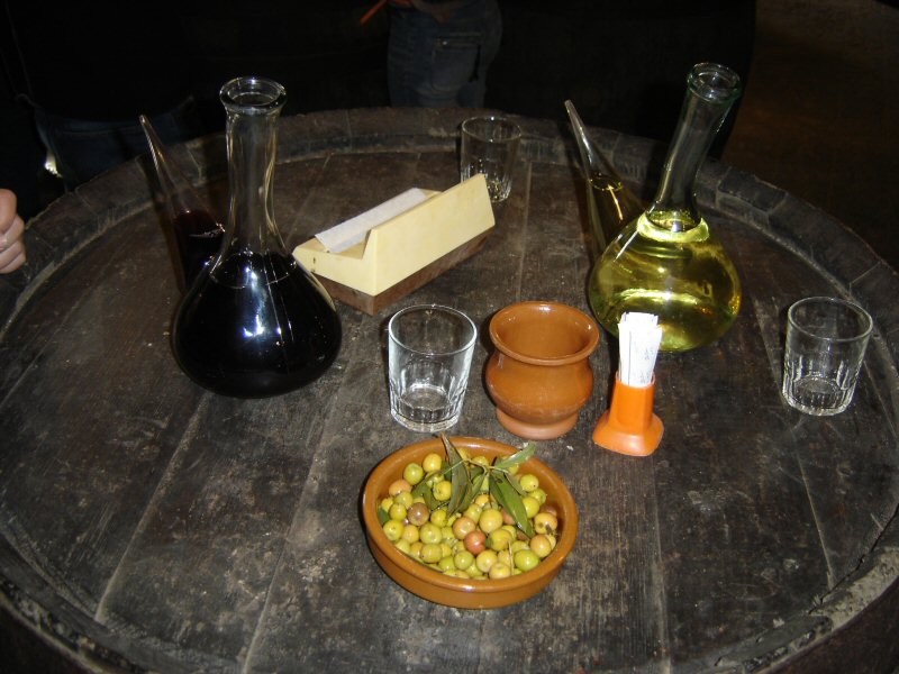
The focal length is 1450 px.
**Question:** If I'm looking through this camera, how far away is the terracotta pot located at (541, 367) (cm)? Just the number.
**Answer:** 109.6

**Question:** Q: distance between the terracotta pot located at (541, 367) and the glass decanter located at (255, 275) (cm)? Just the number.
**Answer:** 23.3

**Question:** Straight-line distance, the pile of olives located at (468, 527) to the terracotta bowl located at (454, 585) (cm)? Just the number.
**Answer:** 6.5

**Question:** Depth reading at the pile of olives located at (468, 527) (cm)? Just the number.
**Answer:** 102.0

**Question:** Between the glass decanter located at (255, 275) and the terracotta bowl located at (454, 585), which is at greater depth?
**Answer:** glass decanter

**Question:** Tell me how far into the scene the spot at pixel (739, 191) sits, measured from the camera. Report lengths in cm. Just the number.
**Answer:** 145.0

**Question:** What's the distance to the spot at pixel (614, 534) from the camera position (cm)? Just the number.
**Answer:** 105.9

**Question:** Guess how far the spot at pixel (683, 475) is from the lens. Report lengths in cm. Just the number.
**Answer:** 111.4

